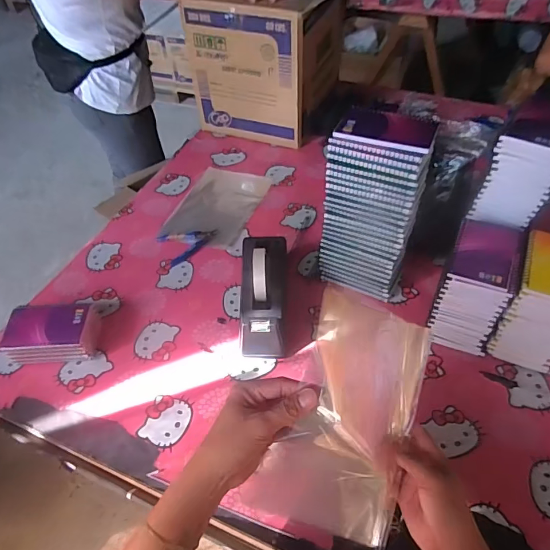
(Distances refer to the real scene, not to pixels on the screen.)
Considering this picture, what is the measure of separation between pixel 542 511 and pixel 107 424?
24.35 inches

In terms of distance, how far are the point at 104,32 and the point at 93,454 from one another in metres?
1.30

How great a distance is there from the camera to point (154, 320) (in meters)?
0.78

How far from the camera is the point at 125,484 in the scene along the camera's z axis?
0.60 metres

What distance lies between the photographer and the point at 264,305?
2.277ft

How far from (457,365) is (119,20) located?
4.679 ft

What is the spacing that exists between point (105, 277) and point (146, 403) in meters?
0.31

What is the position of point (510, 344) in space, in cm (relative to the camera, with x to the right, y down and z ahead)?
(36.4, 11.1, 66.1)

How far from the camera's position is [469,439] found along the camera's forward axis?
23.49 inches

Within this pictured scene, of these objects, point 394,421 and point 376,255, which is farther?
point 376,255

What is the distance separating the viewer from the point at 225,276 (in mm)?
844

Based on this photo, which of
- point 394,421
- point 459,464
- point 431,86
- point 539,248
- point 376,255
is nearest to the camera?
point 394,421

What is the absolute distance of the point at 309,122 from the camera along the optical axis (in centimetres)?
112.8

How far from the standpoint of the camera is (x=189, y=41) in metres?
1.07

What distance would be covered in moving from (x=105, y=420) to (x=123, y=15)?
1.32 m

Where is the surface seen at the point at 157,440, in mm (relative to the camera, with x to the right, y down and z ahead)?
(-176, 248, 619)

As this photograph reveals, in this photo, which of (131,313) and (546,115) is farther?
(131,313)

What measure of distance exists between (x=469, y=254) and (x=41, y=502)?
1.56 m

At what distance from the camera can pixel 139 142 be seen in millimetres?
1758

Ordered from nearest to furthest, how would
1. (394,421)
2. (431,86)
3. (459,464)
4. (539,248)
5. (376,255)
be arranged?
(394,421), (459,464), (539,248), (376,255), (431,86)

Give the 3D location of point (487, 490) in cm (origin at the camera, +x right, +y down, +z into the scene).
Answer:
(28.7, 29.1, 55.0)

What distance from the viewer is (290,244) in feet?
2.96

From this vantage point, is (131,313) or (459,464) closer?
(459,464)
